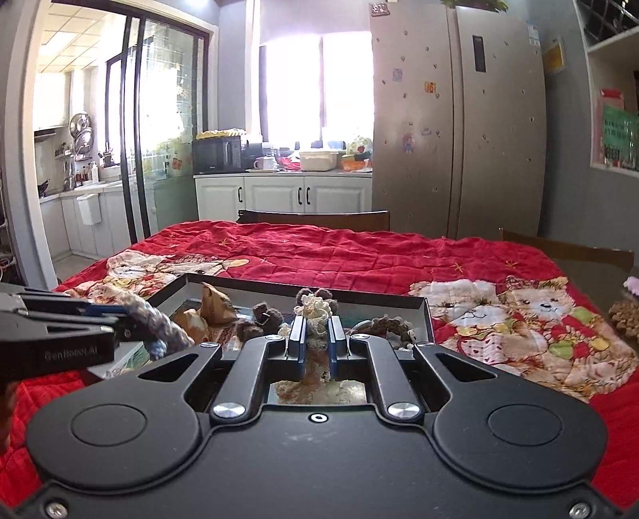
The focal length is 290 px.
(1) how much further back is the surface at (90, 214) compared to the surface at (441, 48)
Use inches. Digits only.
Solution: 46
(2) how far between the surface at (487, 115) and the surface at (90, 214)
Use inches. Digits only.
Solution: 127
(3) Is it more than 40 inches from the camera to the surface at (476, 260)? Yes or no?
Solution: no
